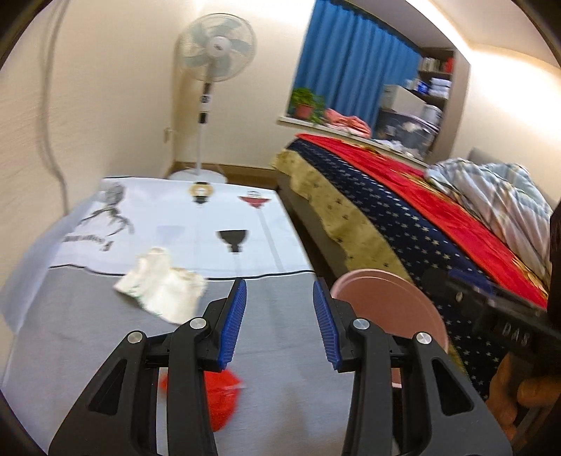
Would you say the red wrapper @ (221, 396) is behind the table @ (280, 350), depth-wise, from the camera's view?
No
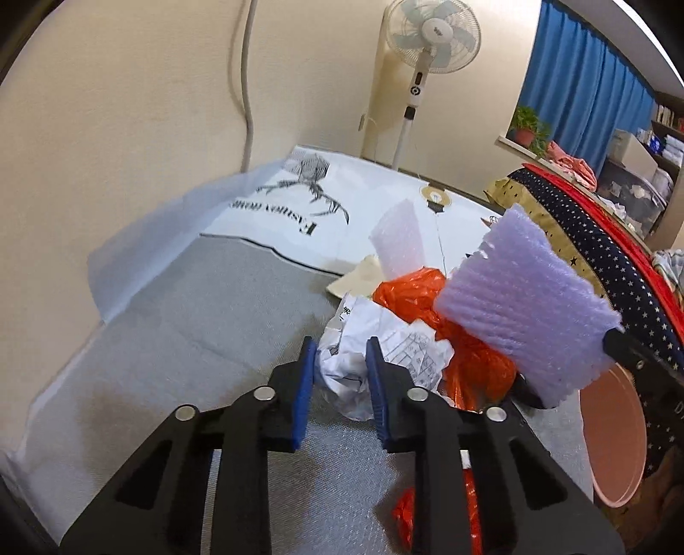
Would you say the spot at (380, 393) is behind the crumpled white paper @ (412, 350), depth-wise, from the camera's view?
No
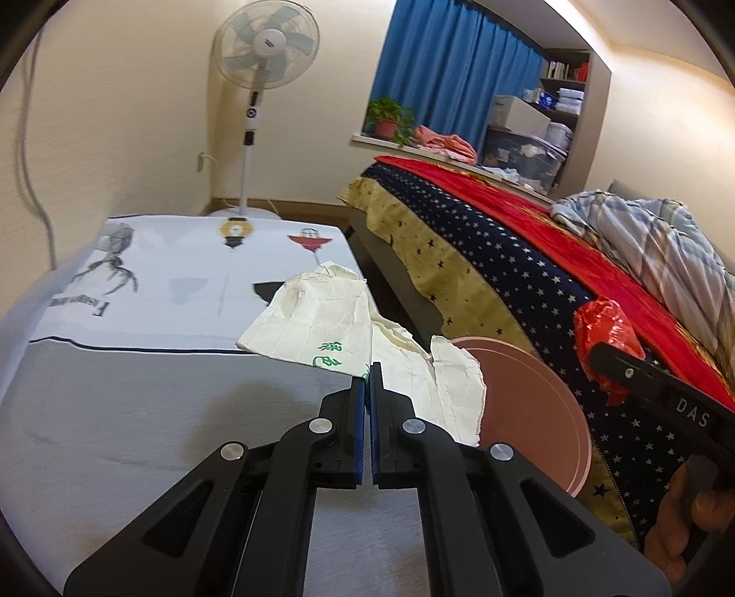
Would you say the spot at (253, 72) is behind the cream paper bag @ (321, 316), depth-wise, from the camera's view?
Yes
